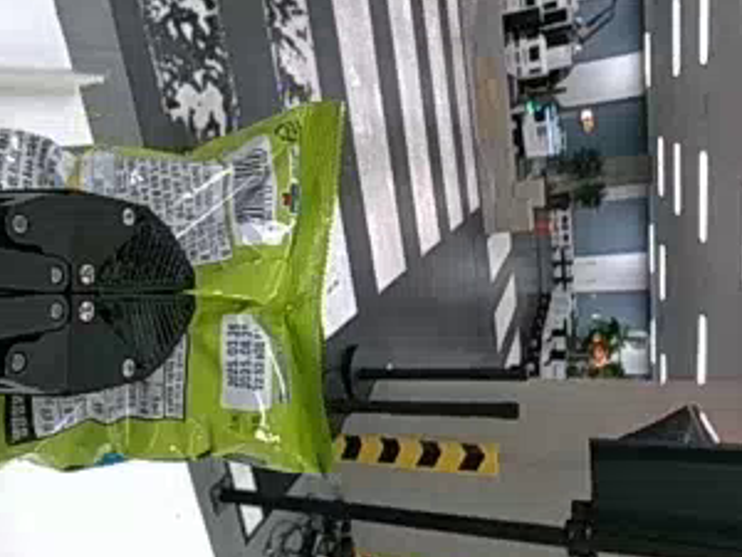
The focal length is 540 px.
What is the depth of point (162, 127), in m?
1.646
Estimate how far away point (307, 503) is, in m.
1.679
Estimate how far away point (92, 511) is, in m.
0.509
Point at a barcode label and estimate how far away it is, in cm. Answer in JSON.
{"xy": [246, 340], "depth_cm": 18.8}
